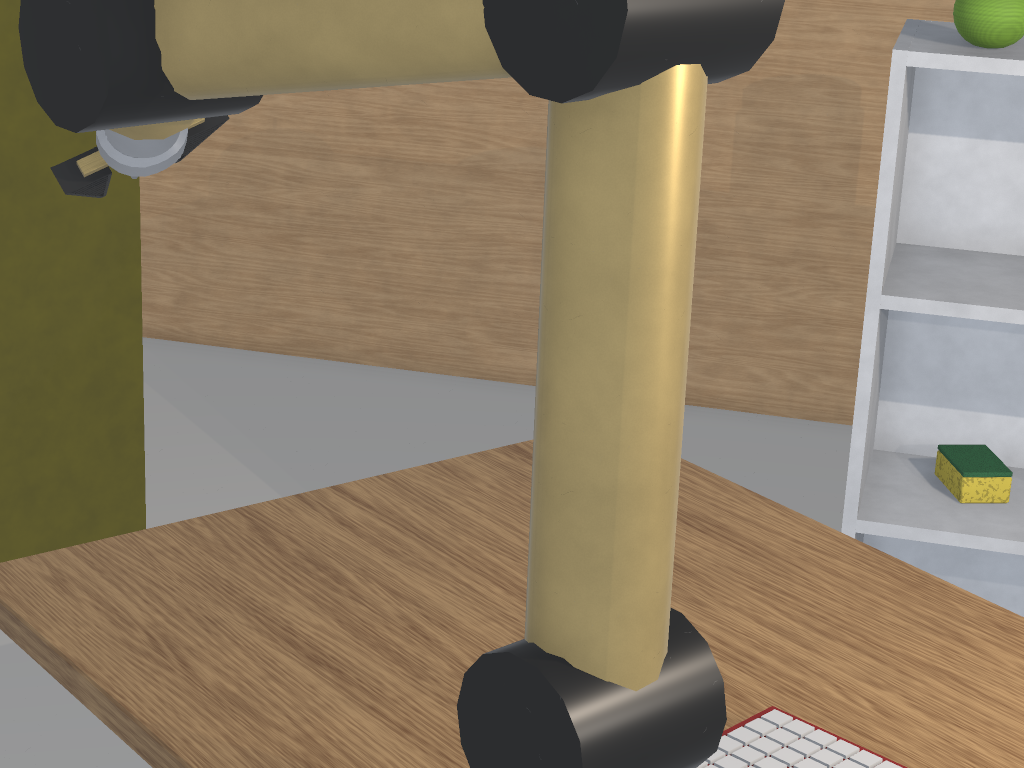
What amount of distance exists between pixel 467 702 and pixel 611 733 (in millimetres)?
100

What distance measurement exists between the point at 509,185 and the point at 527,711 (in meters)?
3.05

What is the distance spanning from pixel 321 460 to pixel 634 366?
108.16 inches

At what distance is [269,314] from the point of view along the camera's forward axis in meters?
4.35

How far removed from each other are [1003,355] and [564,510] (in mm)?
1363

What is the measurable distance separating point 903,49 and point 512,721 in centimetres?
112.2

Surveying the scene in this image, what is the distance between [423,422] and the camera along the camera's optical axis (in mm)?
3996

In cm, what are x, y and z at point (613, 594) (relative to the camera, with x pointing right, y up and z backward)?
(5.7, -11.8, -110.6)

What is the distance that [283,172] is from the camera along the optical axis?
13.891 feet

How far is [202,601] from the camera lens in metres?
1.57

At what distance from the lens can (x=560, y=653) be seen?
1.12 m

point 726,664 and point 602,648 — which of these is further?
point 726,664

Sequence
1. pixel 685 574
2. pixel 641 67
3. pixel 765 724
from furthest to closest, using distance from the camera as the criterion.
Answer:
pixel 685 574 → pixel 765 724 → pixel 641 67

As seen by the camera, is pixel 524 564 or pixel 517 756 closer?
pixel 517 756

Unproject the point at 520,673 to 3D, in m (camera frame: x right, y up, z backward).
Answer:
(0.005, -0.166, -1.125)

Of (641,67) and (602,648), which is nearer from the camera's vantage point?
(641,67)

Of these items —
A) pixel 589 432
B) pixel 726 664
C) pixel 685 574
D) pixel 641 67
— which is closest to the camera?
pixel 641 67

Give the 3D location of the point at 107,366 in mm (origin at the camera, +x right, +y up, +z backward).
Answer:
(-652, 28, -3167)

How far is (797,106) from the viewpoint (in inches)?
154.13

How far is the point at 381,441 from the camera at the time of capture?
3.88 metres

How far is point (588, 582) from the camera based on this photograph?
3.625 ft

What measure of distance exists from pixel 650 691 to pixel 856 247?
2.94 metres

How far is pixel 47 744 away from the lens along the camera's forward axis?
2.72 meters
